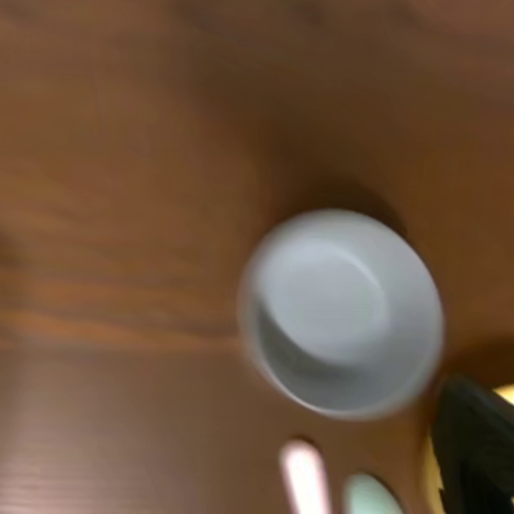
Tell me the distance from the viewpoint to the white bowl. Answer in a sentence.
From the viewpoint of this photo, the white bowl is 36.2cm away.

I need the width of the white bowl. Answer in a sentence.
Width-wise, the white bowl comes in at 12.4cm.

